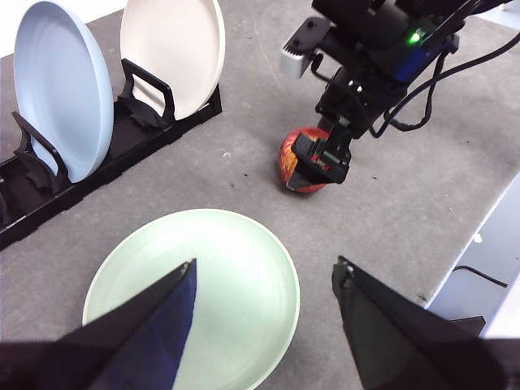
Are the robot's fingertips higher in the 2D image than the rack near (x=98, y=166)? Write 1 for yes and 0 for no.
0.
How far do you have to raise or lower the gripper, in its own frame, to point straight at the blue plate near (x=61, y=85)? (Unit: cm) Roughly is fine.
You'd move 4 centimeters up.
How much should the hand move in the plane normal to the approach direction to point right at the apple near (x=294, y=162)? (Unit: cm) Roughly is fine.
Shift 3 centimeters right and 4 centimeters down.
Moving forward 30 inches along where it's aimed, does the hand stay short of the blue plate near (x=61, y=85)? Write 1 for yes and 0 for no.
0
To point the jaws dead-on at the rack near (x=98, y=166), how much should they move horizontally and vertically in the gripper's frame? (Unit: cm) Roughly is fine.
Shift 19 centimeters left and 5 centimeters down.
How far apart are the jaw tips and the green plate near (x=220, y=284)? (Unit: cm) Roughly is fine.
The gap is 26 centimeters.
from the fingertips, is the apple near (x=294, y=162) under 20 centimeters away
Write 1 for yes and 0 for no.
0
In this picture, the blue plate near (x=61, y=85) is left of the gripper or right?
Left.
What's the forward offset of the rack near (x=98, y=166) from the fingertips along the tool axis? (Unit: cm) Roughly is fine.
The rack near (x=98, y=166) is 29 centimeters ahead.
